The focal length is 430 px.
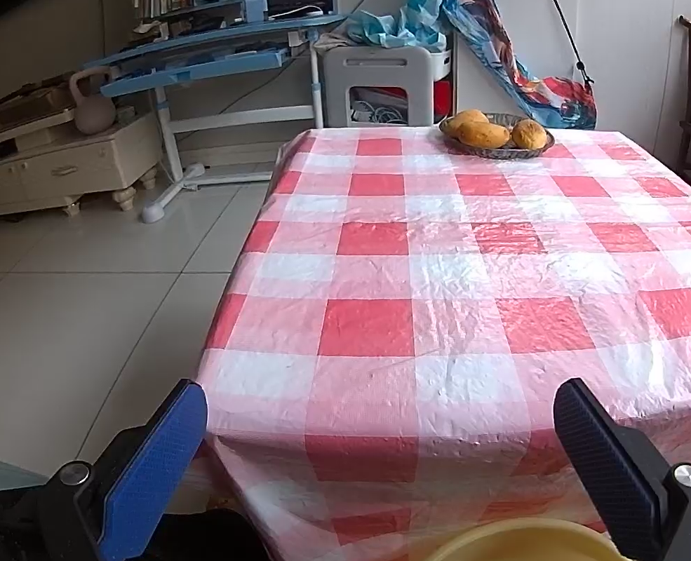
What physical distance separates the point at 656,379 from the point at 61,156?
1.775 metres

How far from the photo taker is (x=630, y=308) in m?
0.252

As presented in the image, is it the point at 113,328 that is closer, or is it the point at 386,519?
the point at 386,519

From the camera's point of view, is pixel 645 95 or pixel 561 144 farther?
pixel 645 95

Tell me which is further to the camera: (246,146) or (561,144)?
(246,146)

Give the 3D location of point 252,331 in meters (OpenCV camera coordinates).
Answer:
(-0.059, 0.032, 0.267)

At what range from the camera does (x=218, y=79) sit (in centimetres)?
148.9

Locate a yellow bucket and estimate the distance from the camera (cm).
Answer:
(528, 549), 32.0 cm

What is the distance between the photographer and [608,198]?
388 millimetres

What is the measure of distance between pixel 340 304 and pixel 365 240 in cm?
8.2

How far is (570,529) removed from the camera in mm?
279

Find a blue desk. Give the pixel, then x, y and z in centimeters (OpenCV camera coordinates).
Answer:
(226, 53), at (-32.7, -59.6, 100.7)

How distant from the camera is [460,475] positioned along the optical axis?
0.213 metres

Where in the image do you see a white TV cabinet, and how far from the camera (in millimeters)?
(38, 165), 1365 millimeters

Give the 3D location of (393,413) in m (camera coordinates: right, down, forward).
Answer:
(0.023, 0.066, 0.208)

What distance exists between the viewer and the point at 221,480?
0.234m

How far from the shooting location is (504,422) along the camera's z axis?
0.196 m

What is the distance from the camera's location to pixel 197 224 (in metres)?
1.326

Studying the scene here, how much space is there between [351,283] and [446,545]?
0.223 meters

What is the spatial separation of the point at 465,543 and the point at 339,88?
128.4cm
